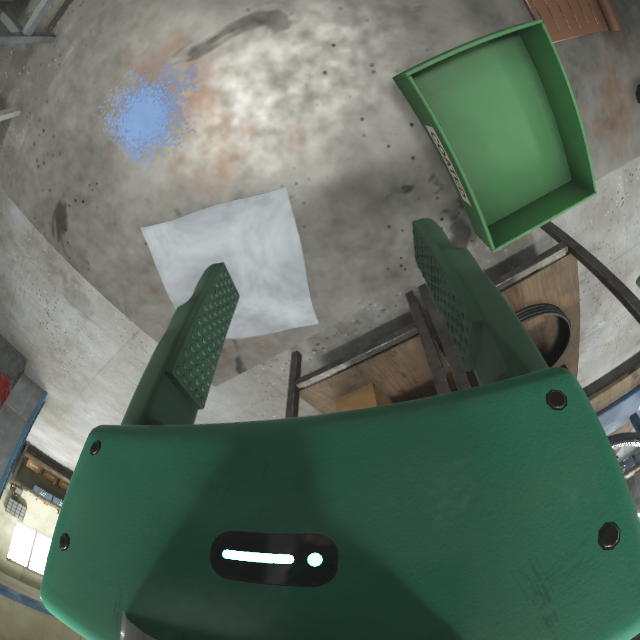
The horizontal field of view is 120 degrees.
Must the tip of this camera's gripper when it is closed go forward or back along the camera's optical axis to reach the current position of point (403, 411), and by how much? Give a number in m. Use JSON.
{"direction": "back", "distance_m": 0.096}

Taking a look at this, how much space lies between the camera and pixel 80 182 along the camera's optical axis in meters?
0.269

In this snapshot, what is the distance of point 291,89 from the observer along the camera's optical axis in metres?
0.229

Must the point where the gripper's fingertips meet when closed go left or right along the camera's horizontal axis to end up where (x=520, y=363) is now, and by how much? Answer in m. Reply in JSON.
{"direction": "right", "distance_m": 0.046}

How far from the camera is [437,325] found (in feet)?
3.785

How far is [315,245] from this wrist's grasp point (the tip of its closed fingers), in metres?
0.203

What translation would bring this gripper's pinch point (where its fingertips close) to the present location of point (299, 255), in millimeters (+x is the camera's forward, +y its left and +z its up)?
(202, 23, 44)

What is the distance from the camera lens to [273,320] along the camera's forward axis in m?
0.408

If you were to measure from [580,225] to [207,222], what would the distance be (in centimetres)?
169.2

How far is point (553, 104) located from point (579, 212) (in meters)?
1.380

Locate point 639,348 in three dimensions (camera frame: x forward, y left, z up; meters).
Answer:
(1.708, -2.968, -0.265)

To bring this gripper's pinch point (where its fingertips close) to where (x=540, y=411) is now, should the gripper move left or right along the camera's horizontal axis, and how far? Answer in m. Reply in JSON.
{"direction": "right", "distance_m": 0.035}

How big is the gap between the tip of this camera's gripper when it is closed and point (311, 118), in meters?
0.194

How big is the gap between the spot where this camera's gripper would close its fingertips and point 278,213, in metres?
0.194

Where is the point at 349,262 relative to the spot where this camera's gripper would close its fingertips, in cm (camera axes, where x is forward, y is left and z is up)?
(20.9, -3.5, 3.7)

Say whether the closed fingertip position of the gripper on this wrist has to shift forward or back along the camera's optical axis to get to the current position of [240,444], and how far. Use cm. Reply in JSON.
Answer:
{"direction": "back", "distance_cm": 9.4}

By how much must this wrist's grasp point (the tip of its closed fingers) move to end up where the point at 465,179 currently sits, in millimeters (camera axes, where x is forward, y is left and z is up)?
(93, -133, 98)

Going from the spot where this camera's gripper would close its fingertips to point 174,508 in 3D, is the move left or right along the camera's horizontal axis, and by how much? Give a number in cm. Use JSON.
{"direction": "left", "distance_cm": 2.4}

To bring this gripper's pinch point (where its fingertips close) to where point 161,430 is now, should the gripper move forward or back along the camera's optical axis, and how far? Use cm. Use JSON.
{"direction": "back", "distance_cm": 8.8}

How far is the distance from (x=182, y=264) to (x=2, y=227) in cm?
195.8
